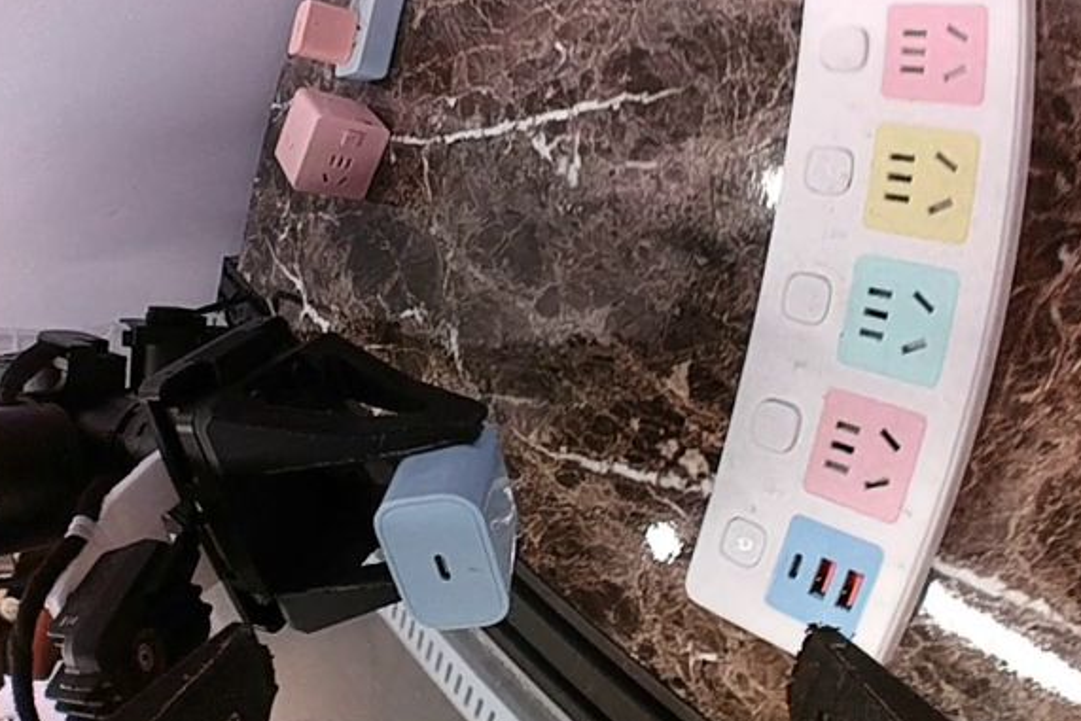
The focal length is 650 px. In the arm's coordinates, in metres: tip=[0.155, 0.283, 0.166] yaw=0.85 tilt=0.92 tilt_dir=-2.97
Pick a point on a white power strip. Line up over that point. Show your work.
White power strip: pixel (896, 235)
Spot straight below the gripper: (830, 530)
Gap right in the picture ≈ 0.024 m
Gap up in the picture ≈ 0.089 m
Picture right, in the arm's axes = (cos(yaw), sin(yaw)) = (cos(0.85), sin(0.85)) = (0.660, 0.751)
Picture up, in the arm's axes = (-sin(yaw), cos(yaw)) = (-0.751, 0.660)
Move = gap right × picture right + gap up × picture up = 0.024 × (0.660, 0.751) + 0.089 × (-0.751, 0.660) = (-0.051, 0.077) m
Goal = tip + move = (0.155, 0.283) + (-0.051, 0.077) = (0.104, 0.360) m
Distance to move = √((-0.051)² + 0.077²) = 0.092 m
Lined up before moving (within 0.02 m)? 0.092 ≥ 0.02, so no
